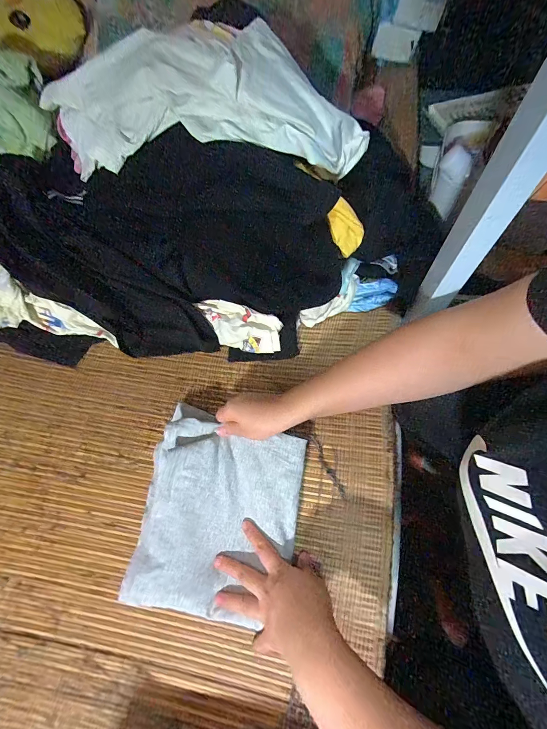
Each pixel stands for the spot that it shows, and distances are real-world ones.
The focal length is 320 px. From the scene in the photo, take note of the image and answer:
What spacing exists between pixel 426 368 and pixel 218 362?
31.5cm

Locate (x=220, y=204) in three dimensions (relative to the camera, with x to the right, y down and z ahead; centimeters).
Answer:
(-7.0, -21.0, 41.4)

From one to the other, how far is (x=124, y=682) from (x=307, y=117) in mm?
672

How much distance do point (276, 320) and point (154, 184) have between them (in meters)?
0.25

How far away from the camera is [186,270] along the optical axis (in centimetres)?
48.0

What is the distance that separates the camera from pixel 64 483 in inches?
17.57

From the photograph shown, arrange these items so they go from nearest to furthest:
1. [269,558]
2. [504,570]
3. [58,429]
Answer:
[504,570] → [269,558] → [58,429]

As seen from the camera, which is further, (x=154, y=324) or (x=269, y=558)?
(x=154, y=324)

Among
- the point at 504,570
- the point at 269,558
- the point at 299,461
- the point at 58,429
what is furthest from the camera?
the point at 58,429

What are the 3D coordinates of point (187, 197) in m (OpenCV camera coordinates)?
(-0.115, -0.222, 0.419)

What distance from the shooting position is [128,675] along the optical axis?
0.36m

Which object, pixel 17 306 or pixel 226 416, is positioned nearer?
pixel 226 416

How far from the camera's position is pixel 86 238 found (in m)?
0.47

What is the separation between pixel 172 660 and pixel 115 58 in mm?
745

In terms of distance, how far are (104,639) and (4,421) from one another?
33.0 centimetres

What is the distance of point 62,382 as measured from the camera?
19.98 inches

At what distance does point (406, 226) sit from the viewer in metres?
0.54

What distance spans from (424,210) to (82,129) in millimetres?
523

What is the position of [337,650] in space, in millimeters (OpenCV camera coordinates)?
(53, 238, 263)

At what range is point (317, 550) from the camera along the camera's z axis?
394mm

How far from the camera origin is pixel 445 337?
0.31 metres

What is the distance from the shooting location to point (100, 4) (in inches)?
34.25

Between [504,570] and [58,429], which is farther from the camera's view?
[58,429]
